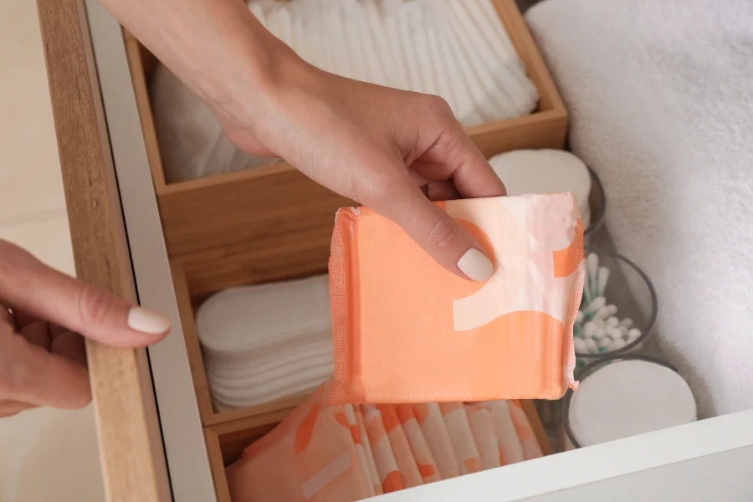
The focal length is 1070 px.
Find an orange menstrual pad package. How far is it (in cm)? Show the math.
Position in the image: (453, 311)
Endpoints: (335, 334), (581, 279)
Span in pixels = √((581 - 335)² + (334 - 279)²) = 252 px
Real span ≈ 10.2 cm
Depth = focal length · real span / span in pixels = 1070 · 10.2 / 252 = 43.3 cm
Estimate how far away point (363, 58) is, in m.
0.597
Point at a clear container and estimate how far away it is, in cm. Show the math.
Position in the image: (625, 301)
Endpoints: (614, 355), (625, 258)
Span in pixels = √((625 - 614)² + (355 - 258)²) = 98 px
Real span ≈ 5.0 cm
Depth = focal length · real span / span in pixels = 1070 · 5.0 / 98 = 54.6 cm
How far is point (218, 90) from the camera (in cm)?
46.3
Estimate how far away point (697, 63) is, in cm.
54.3
